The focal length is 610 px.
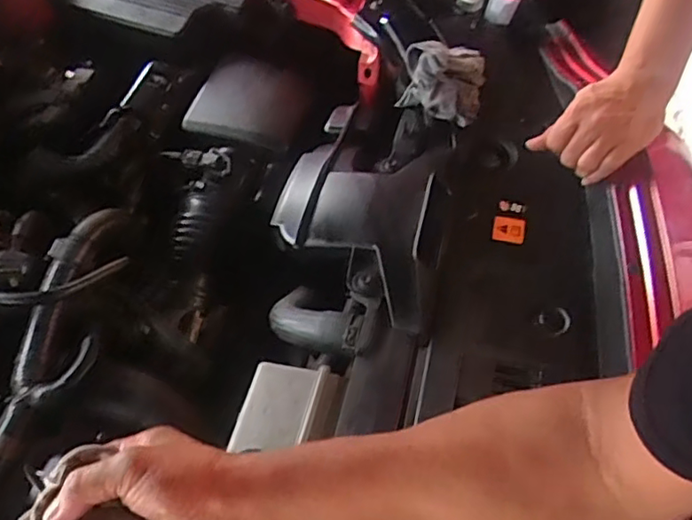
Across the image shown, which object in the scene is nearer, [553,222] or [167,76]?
[553,222]

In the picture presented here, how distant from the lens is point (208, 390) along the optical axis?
2.199 ft

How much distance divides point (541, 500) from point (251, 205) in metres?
0.52

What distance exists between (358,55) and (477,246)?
0.37 m

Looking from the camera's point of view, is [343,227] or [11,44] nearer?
[343,227]

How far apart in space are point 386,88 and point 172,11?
12.83 inches

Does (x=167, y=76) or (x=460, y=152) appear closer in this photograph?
(x=460, y=152)

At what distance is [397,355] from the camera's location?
55.3 centimetres

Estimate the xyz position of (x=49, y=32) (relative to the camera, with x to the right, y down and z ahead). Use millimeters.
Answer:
(-417, -320, 860)

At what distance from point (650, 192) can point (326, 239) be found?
0.33 meters

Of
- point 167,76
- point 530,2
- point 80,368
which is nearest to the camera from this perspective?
point 80,368

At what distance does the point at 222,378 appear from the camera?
2.231 feet

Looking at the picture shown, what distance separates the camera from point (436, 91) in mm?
733

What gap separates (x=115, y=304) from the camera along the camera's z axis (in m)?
0.64

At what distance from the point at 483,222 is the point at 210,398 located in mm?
355

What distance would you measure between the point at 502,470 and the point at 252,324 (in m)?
0.42

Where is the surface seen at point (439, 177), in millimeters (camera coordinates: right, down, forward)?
(104, -91, 682)

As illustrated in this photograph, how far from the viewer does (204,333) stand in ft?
2.29

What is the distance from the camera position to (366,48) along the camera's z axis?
2.775ft

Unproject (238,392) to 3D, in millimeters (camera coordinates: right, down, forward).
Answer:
(-119, 146, 675)

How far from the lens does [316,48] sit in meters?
0.91

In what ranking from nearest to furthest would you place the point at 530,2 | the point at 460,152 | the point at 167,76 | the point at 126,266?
the point at 126,266 → the point at 460,152 → the point at 167,76 → the point at 530,2

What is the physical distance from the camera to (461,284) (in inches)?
25.16
